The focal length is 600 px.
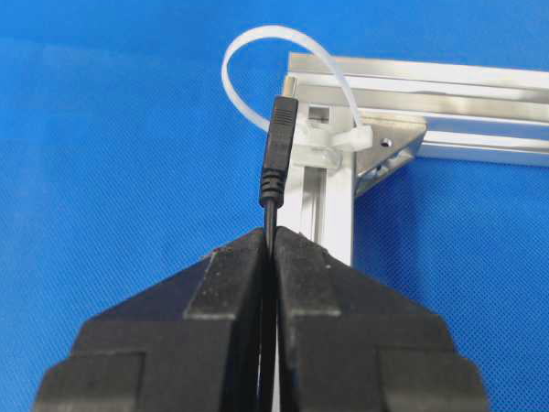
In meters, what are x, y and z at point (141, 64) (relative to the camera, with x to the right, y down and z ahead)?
(-0.062, -0.066, 0.277)

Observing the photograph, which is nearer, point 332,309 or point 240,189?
point 332,309

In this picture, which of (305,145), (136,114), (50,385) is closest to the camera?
(50,385)

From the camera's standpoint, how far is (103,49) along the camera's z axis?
28.4 centimetres

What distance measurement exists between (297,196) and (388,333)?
13.4 centimetres

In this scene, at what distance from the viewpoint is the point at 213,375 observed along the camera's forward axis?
7.1cm

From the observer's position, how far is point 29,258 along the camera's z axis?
22.9 centimetres

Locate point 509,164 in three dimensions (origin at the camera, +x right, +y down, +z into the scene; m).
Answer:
(0.095, -0.017, 0.243)

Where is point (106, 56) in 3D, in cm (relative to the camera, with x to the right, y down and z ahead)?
(-7.9, -7.0, 28.1)

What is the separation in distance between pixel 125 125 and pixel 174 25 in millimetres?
63

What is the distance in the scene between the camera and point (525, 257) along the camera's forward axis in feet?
0.727

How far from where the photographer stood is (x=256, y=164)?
0.807 feet

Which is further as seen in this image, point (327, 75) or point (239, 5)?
point (239, 5)

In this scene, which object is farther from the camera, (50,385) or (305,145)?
(305,145)

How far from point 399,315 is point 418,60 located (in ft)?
0.681

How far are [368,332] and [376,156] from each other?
0.147 m

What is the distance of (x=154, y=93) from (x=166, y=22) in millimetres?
45

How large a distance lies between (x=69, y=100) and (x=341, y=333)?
0.734 ft

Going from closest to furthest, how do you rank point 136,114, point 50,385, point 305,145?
point 50,385 < point 305,145 < point 136,114

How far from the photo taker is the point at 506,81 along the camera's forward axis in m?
0.230

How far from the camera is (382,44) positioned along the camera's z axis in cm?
27.6

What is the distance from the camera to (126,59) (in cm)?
27.9

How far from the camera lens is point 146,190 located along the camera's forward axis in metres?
0.242
